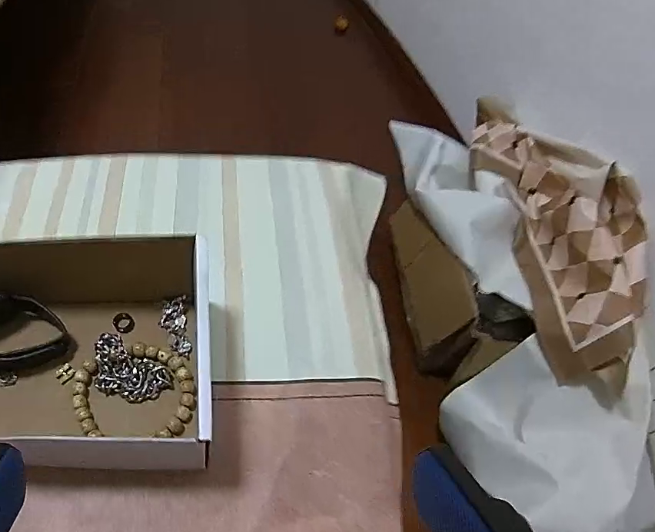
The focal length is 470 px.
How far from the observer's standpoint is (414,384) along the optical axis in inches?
32.24

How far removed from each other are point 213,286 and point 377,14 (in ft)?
5.169

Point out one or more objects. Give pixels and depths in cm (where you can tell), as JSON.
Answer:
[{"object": "small dark ring", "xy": [124, 321]}, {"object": "black watch band", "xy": [14, 333]}, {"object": "wooden bead bracelet", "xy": [84, 402]}, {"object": "white cardboard box", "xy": [68, 450], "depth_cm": 19.6}, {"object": "silver chain", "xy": [134, 374]}]

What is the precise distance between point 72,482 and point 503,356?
61.8 centimetres

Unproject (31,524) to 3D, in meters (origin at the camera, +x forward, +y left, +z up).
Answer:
(0.205, 0.165, -0.150)

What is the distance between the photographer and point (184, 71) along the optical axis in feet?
4.124

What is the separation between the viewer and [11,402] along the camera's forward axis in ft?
0.795

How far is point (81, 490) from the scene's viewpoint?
8.91 inches

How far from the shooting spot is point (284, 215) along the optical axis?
382 mm

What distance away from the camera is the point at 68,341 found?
10.60 inches

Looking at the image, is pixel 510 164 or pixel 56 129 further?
pixel 56 129

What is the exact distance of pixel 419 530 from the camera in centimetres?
66.4

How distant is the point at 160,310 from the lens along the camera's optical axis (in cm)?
30.6

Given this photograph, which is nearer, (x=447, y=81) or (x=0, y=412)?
(x=0, y=412)

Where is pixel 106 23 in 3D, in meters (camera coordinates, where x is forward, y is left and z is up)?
(1.386, 0.719, 0.885)

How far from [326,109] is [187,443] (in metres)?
1.179

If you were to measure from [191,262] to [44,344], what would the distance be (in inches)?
4.28

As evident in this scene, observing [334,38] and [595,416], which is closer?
[595,416]
